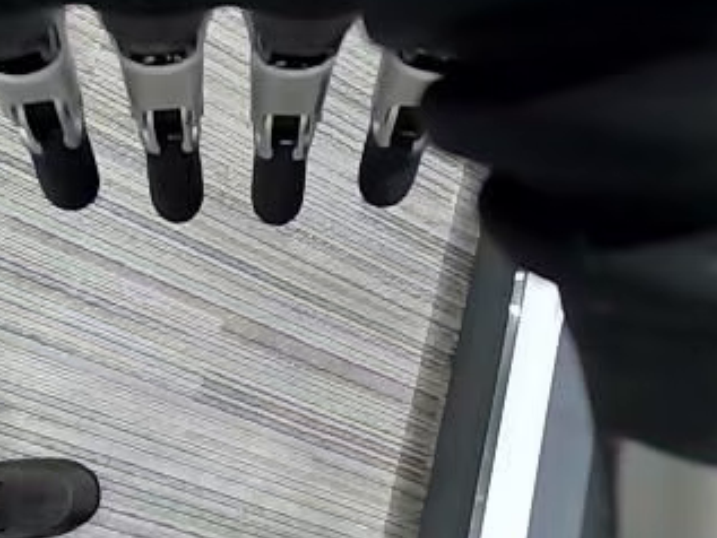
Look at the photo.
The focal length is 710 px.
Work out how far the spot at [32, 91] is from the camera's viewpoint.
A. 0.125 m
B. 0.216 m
A. 0.125 m
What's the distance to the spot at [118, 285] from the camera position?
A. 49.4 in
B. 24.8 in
B. 24.8 in
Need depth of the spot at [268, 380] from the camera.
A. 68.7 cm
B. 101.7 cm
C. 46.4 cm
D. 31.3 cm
A. 68.7 cm
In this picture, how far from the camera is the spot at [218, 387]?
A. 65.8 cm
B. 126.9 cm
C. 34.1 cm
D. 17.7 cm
A. 65.8 cm
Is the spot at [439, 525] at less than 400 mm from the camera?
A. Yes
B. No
B. No
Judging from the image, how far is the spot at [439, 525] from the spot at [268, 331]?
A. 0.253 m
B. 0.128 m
A. 0.253 m
